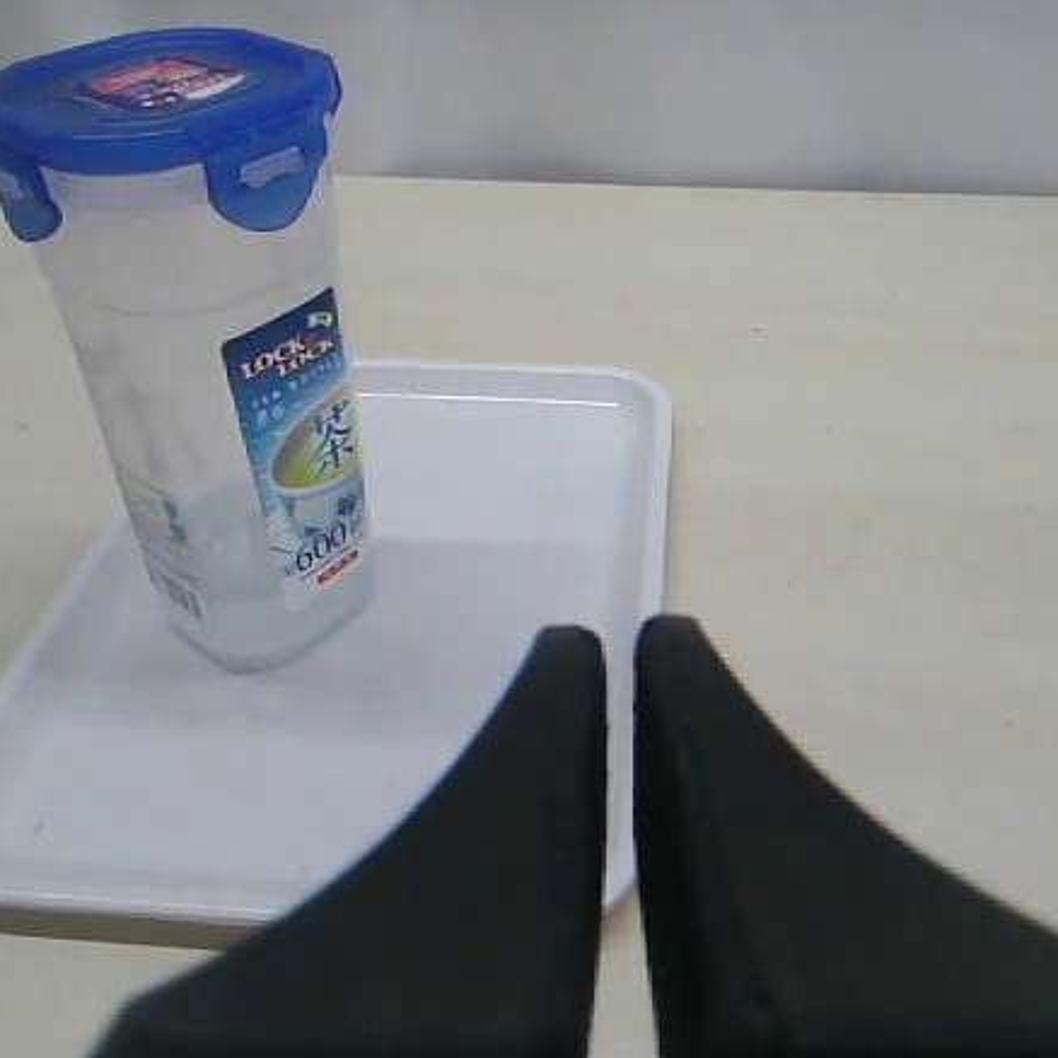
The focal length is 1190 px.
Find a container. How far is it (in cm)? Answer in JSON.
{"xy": [153, 158], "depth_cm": 25.8}
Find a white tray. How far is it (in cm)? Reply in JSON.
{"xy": [126, 779], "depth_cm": 34.9}
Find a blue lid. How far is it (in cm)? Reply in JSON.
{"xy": [233, 102], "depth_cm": 26.8}
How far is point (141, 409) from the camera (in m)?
0.306
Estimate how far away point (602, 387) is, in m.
0.514
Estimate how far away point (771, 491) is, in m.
0.461
